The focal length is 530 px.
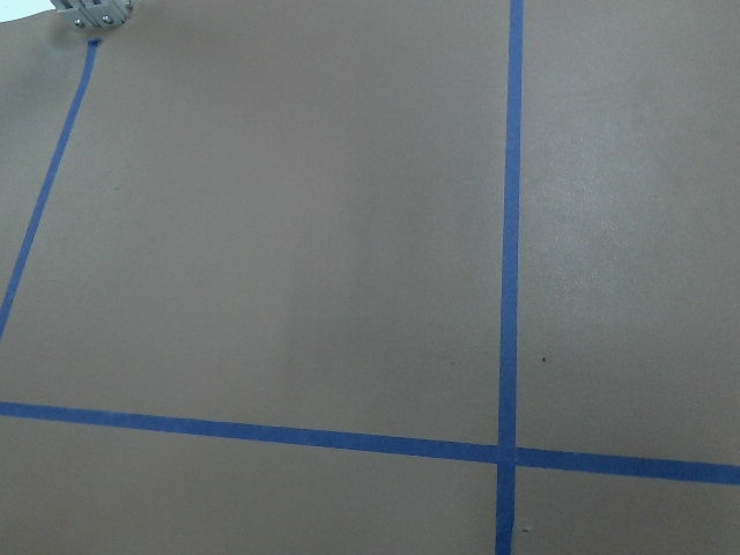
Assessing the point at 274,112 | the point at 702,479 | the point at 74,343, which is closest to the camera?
the point at 702,479

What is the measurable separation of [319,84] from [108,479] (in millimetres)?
335

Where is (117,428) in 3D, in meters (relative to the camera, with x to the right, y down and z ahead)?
(-0.177, 0.107, 0.373)

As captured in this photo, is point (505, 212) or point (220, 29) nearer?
point (505, 212)

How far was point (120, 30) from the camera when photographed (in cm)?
52.5

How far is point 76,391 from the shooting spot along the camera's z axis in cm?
39.1

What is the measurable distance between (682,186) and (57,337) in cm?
46.0

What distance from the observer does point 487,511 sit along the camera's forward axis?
30.0 cm

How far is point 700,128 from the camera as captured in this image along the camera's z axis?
351mm

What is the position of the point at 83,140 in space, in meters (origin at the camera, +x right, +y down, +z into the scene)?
(-0.260, -0.123, 0.483)

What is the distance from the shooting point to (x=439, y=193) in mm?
379

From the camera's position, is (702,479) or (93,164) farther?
(93,164)

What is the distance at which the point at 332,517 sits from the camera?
31.9 centimetres

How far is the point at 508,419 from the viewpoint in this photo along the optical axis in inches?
12.41

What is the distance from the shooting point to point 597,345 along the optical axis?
12.53 inches

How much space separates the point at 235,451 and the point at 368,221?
0.180 m

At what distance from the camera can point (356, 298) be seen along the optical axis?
0.365m

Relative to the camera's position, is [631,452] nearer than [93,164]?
Yes

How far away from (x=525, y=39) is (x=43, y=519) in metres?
0.489

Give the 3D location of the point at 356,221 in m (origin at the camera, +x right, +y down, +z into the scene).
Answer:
(-0.010, -0.039, 0.387)

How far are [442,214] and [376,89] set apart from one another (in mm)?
126

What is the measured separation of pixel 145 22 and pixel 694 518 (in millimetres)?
593

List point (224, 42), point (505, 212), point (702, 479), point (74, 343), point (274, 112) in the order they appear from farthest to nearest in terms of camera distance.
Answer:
point (224, 42)
point (274, 112)
point (74, 343)
point (505, 212)
point (702, 479)
